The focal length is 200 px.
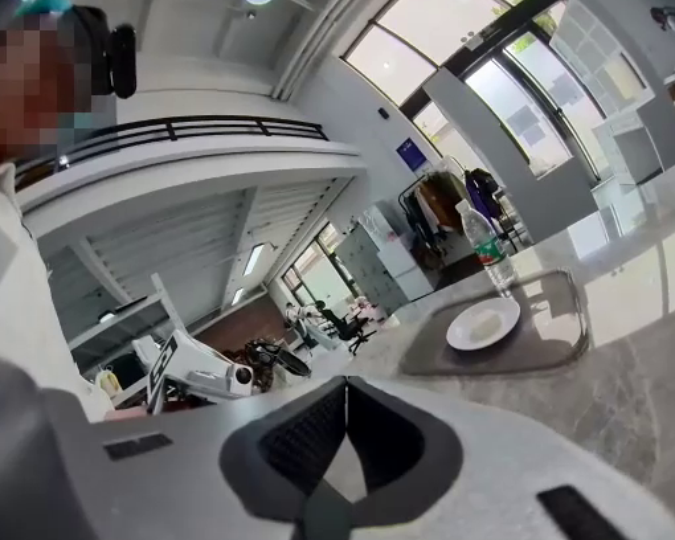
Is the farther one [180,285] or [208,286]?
[208,286]

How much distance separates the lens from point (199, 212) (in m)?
2.167

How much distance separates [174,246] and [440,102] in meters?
3.402

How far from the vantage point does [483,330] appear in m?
0.322

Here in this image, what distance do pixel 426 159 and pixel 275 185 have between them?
7.564ft

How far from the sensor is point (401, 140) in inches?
109.27

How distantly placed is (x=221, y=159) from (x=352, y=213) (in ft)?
8.563

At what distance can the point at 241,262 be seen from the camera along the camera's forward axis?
3.895 m

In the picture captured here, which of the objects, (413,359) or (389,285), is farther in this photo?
(389,285)

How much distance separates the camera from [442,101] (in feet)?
3.996

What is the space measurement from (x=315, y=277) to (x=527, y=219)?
4.615m

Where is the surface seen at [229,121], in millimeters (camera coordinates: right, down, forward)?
(-1509, -2073, 2232)

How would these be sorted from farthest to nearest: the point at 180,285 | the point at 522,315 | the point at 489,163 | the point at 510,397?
the point at 180,285 → the point at 489,163 → the point at 522,315 → the point at 510,397

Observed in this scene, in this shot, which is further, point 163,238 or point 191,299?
point 191,299

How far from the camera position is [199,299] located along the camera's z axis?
4.298 metres

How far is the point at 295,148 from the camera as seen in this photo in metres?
2.393

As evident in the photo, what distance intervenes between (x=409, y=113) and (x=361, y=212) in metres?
1.952

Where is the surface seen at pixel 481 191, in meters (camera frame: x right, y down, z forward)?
(1.852, -1.044, 2.147)

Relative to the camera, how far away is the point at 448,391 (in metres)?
0.260

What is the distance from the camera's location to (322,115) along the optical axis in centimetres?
340.8

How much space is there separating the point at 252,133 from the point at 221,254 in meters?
2.132

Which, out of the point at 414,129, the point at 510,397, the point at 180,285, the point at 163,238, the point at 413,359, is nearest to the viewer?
the point at 510,397

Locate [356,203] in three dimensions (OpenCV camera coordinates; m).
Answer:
(0.363, -1.292, 3.725)
